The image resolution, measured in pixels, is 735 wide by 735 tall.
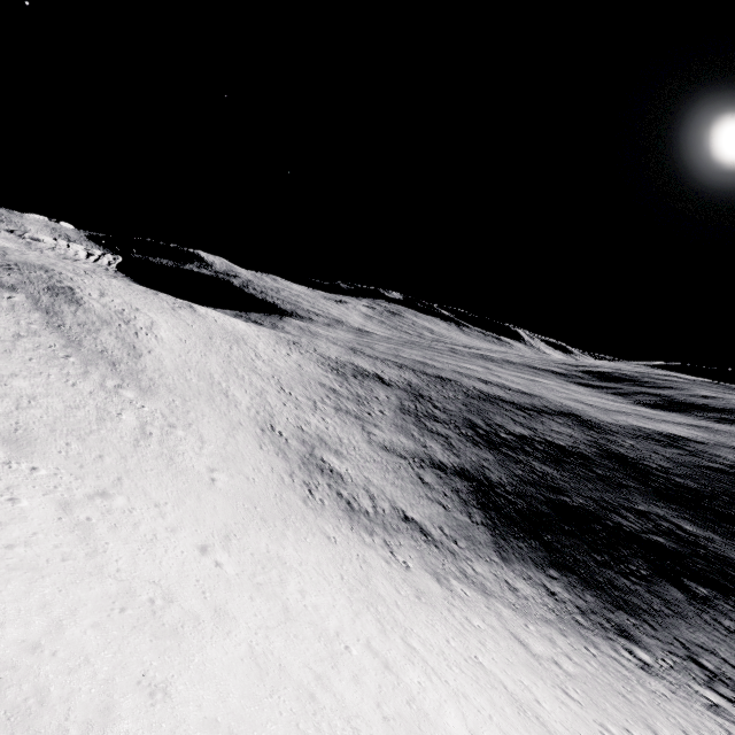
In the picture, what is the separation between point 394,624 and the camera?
1875cm

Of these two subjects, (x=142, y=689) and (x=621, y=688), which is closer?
(x=142, y=689)

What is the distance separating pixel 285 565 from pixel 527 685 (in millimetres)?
13524

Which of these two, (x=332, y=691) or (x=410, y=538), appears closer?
(x=332, y=691)

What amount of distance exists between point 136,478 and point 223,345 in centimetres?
3161

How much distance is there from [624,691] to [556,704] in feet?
23.9

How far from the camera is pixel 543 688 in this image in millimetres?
18672

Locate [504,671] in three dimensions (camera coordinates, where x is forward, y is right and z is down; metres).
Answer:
(18.83, 7.03, 15.56)

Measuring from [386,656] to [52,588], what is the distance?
12.3 m

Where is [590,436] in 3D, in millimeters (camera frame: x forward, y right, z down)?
(65938, 40078, 12466)

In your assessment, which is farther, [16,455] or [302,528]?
[302,528]

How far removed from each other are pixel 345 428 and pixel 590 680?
30001mm

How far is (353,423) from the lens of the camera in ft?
155

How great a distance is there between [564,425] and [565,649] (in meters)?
53.2

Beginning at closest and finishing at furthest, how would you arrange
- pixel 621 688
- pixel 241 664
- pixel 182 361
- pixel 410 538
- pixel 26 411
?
pixel 241 664, pixel 26 411, pixel 621 688, pixel 410 538, pixel 182 361

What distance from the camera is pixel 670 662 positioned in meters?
25.2

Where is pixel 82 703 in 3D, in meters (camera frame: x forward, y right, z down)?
(7.22, -5.61, 6.60)

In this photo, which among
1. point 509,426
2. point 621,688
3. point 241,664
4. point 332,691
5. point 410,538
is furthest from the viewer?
point 509,426

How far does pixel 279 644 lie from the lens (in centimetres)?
1244

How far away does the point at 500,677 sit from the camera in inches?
712

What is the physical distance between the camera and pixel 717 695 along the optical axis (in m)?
23.0

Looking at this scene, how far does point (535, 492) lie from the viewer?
45.0 m

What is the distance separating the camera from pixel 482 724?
13688 millimetres
